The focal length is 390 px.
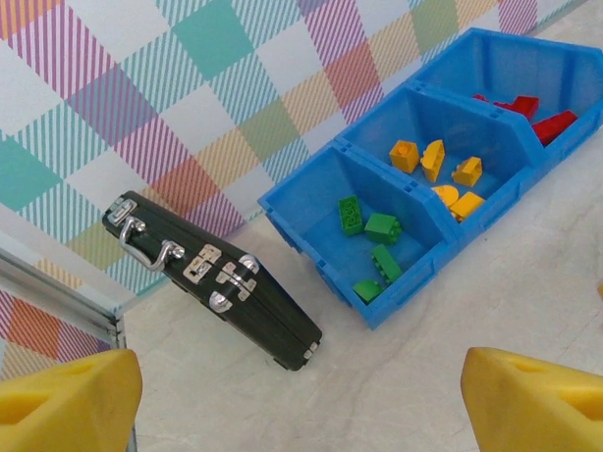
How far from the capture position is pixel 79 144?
553 mm

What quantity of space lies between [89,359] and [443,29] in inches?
30.69

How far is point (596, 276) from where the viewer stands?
0.44 metres

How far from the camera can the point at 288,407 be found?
49.2cm

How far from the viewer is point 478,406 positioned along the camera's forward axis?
0.09 metres

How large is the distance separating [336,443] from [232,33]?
22.03 inches

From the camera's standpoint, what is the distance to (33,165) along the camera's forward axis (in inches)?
21.41

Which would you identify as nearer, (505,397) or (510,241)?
(505,397)

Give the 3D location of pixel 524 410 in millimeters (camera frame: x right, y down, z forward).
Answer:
(41, 33, 70)

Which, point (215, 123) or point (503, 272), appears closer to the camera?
point (503, 272)

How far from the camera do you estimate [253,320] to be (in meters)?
0.40

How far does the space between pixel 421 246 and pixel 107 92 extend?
0.49m

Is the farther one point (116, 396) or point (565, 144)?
point (565, 144)

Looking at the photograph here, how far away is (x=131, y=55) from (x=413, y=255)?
47.7cm

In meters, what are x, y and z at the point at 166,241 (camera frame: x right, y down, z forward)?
(-0.147, 0.017, 0.419)

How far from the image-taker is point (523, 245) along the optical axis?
0.50 m

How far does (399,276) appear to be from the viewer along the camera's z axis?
50.2 centimetres
